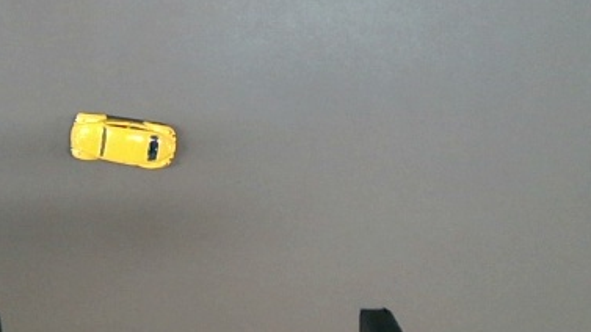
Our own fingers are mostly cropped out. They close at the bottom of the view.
jaw tips to the small yellow car forward along the gripper's axis: 42.1 cm
gripper lateral delta to the small yellow car: left 8.2 cm
